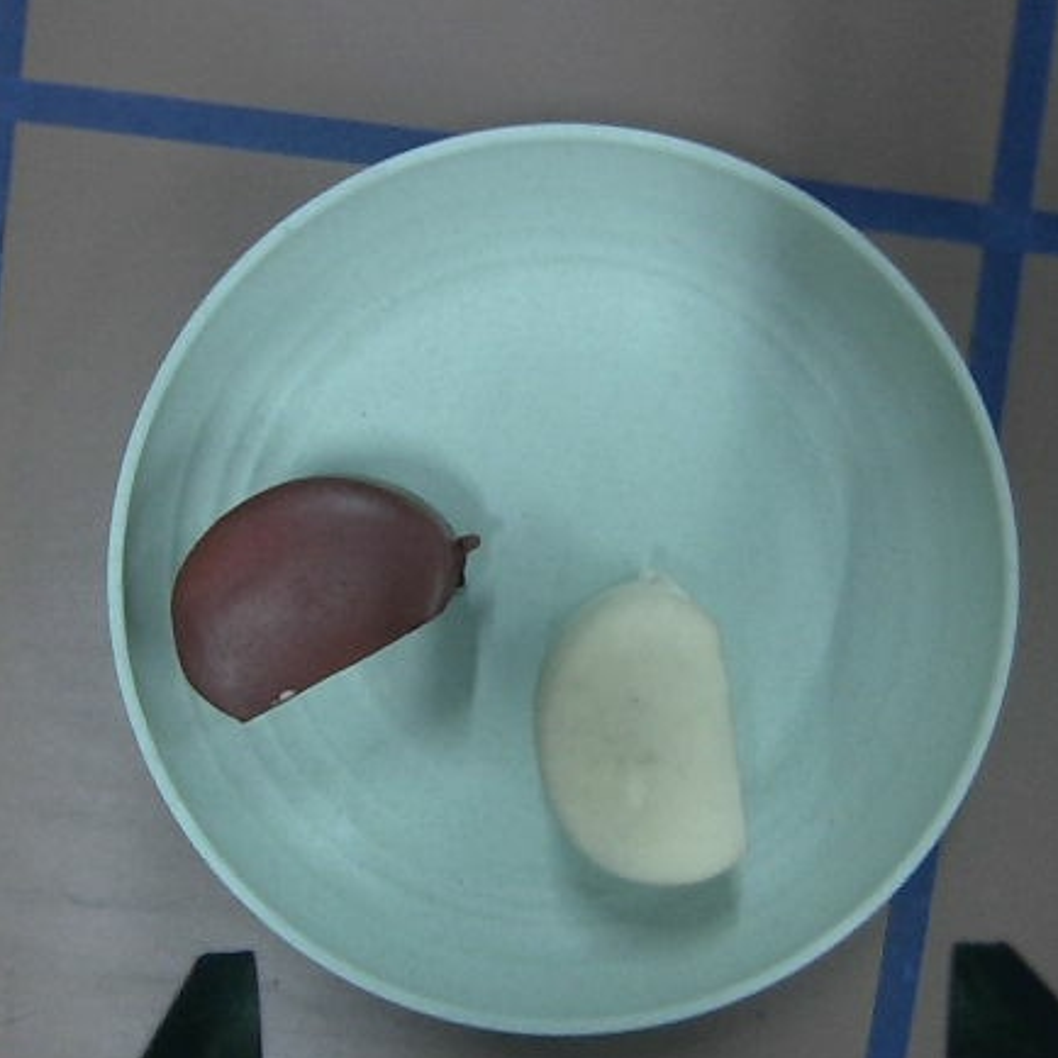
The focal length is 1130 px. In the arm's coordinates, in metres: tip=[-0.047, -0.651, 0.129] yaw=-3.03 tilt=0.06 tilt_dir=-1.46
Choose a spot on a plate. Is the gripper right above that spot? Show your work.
Plate: at (603, 340)
Spot straight below the gripper: (568, 827)
Error right in the picture ≈ 0.010 m
Error up in the picture ≈ 0.107 m
Picture right, in the arm's axes = (cos(yaw), sin(yaw)) = (cos(-3.03), sin(-3.03)) = (-0.994, -0.111)
Picture up, in the arm's axes = (-sin(yaw), cos(yaw)) = (0.111, -0.994)
Move = error right · picture right + error up · picture up = 0.010 · (-0.994, -0.111) + 0.107 · (0.111, -0.994) = (0.002, -0.107) m
Goal = tip + move = (-0.047, -0.651) + (0.002, -0.107) = (-0.045, -0.758) m
Distance to move = √(0.002² + (-0.107)²) = 0.107 m
Lined up (within 0.02 m)? 0.107 ≥ 0.02, so no
